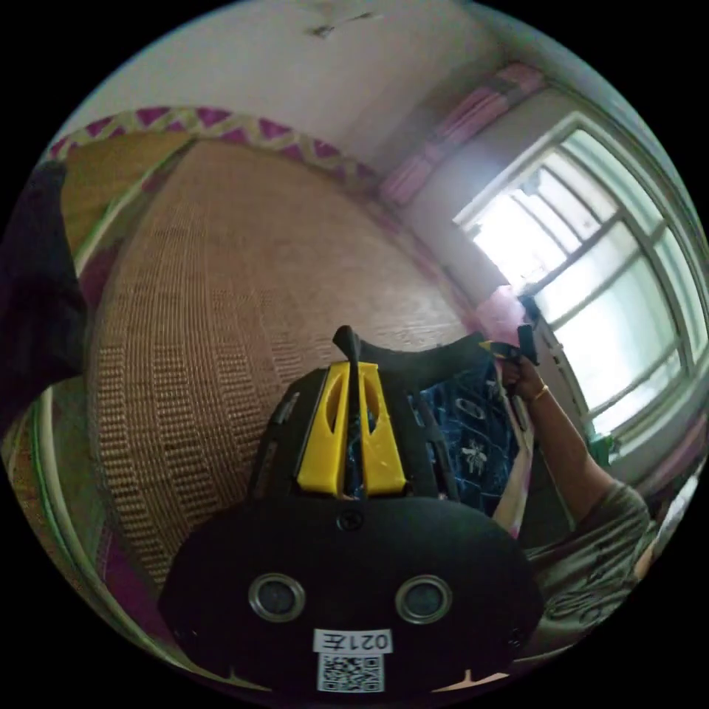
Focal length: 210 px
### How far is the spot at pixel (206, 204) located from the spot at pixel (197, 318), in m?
0.375 meters.

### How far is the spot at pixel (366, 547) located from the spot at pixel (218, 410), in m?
0.233 meters.

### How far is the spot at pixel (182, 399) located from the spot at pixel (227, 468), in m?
0.092 meters.

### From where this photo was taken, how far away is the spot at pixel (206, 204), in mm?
345 millimeters.

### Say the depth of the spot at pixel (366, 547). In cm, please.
4.0 centimeters.

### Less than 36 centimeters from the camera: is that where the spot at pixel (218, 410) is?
Yes.

